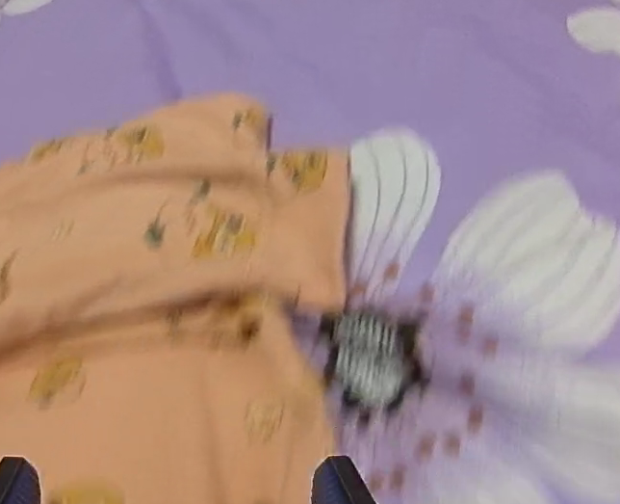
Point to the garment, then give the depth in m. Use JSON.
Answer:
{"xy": [69, 352], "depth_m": 0.222}

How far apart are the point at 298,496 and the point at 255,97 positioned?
0.23 meters

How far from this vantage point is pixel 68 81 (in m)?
0.39

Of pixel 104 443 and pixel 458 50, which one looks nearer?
pixel 104 443

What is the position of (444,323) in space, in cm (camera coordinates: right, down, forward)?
(4.5, 2.2, 19.3)

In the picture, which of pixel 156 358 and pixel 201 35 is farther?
pixel 201 35

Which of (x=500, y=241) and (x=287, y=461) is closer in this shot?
(x=287, y=461)

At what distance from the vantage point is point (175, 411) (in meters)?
0.20

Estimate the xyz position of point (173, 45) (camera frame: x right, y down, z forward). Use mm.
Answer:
(-89, -145, 389)

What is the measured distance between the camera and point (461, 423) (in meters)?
0.18

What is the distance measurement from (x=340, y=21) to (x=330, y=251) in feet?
0.70

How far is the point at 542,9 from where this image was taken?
1.147 ft

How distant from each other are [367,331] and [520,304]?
0.06 meters

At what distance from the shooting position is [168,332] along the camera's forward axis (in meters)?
0.22

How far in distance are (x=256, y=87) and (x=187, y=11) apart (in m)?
0.14

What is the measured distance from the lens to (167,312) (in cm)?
22.4

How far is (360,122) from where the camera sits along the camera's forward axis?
29.6 centimetres

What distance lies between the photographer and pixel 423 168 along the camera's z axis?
26.6cm
